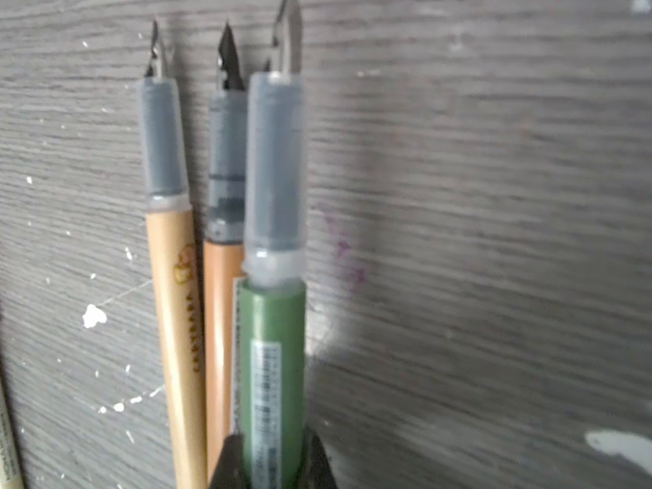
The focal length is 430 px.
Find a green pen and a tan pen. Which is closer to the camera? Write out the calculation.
Green pen: at (269, 428), depth ≈ 7.4 cm
Tan pen: at (171, 219), depth ≈ 10.6 cm
Compare the depths: 7.4 < 10.6
Answer: green pen
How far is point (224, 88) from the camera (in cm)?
9.8
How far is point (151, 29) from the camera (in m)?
0.113
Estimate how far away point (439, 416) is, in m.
0.089
